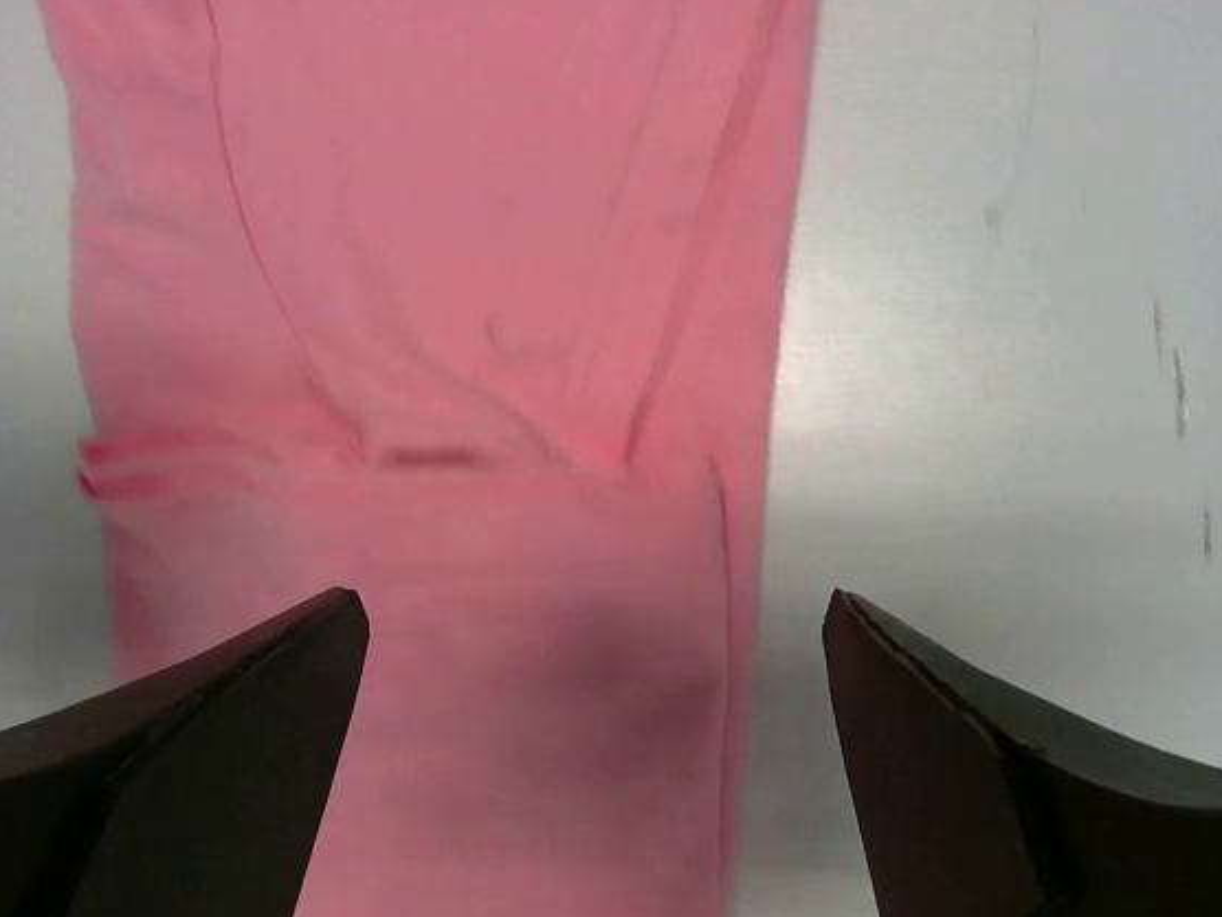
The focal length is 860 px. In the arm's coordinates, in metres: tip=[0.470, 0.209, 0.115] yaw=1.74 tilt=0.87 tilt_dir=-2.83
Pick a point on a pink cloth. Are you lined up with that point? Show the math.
Pink cloth: at (431, 245)
Where the gripper would land if lowered vertically: (663, 565)
Error right in the image: about -0.068 m
Error up in the image: about 0.091 m
Image right, in the arm's axes = (cos(yaw), sin(yaw)) = (cos(1.74), sin(1.74)) = (-0.168, 0.986)
Image up, in the arm's axes = (-sin(yaw), cos(yaw)) = (-0.986, -0.168)
Move = error right * image right + error up * image up = -0.068 * (-0.168, 0.986) + 0.091 * (-0.986, -0.168) = (-0.078, -0.082) m
New position = tip + move = (0.470, 0.209) + (-0.078, -0.082) = (0.392, 0.127) m
Length of the move = sqrt((-0.078)^2 + (-0.082)^2) = 0.113 m
Lined up (within 0.02 m)? 0.113 >= 0.02, so no
